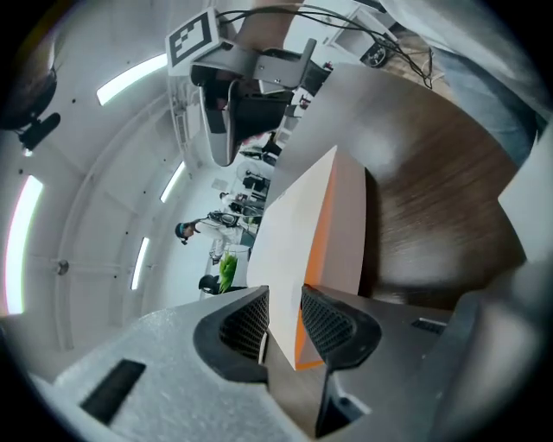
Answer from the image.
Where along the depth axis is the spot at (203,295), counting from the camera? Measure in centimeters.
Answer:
340
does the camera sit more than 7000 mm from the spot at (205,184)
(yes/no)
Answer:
no
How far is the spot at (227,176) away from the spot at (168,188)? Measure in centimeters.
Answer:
256
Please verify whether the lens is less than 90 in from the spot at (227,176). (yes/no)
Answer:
no
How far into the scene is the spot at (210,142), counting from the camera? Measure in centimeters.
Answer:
11
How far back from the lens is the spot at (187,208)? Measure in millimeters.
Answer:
3868
